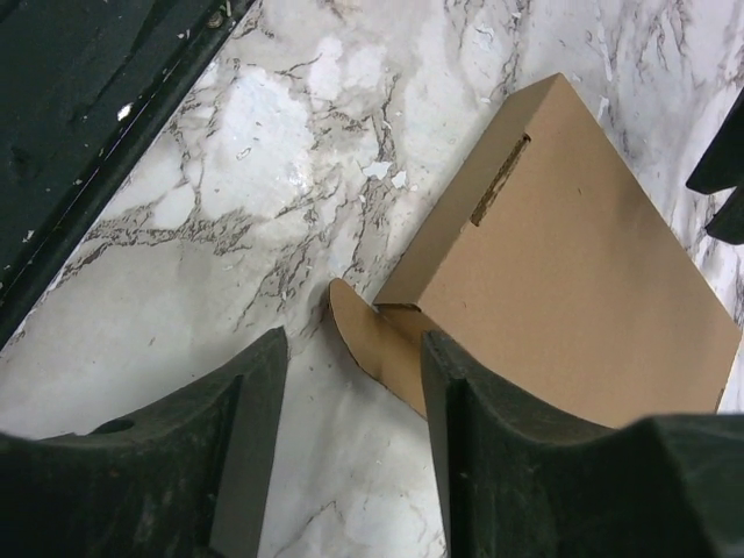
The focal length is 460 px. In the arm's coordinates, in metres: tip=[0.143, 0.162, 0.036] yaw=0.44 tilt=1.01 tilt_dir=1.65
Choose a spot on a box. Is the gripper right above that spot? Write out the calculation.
Box: at (543, 260)
Where the gripper would land: (317, 331)
Offset right in the picture ~ 0.086 m
Offset up in the picture ~ 0.028 m
Picture right, in the arm's axes = (cos(yaw), sin(yaw)) = (cos(0.44), sin(0.44)) = (0.905, 0.426)
Picture up, in the arm's axes = (-sin(yaw), cos(yaw)) = (-0.426, 0.905)
Move = offset right * picture right + offset up * picture up = 0.086 * (0.905, 0.426) + 0.028 * (-0.426, 0.905) = (0.066, 0.062) m
New position = tip + move = (0.143, 0.162) + (0.066, 0.062) = (0.209, 0.224) m
Distance to move = sqrt(0.066**2 + 0.062**2) = 0.091 m
Lined up (within 0.02 m)? 0.091 >= 0.02, so no
